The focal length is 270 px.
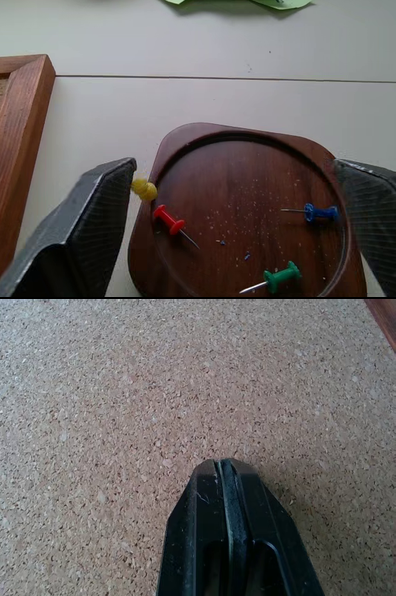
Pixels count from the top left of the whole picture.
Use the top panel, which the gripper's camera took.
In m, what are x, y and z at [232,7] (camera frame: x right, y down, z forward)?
(0.037, -0.150, 0.289)

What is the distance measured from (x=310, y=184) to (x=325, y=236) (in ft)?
0.11

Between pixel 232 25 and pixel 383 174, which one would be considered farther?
pixel 232 25

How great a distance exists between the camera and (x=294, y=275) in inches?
5.35

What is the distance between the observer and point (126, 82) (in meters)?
0.21

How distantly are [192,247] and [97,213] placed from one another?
8.8cm

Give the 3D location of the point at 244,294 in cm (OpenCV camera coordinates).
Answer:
(2.3, 7.3, 13.4)

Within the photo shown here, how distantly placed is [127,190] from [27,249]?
42 mm

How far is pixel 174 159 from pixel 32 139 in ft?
0.30

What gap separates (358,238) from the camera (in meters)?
0.09

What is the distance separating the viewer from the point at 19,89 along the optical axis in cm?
18.0

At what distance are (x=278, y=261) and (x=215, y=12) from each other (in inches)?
9.67

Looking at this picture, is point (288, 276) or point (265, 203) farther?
point (265, 203)

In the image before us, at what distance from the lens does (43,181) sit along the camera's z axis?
0.16 meters

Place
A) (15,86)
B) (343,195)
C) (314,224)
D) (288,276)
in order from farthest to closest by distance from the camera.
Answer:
(15,86) → (314,224) → (288,276) → (343,195)

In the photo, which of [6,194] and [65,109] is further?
[65,109]

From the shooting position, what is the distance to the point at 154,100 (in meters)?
0.20

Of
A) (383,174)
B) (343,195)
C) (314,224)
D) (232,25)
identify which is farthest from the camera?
(232,25)

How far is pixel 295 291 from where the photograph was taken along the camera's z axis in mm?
136

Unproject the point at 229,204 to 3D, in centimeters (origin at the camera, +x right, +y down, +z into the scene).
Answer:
(1.9, 3.4, 16.3)

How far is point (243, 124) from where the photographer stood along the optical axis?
0.645 ft

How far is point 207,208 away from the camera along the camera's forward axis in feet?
0.52

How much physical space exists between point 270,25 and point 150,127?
17.7 cm
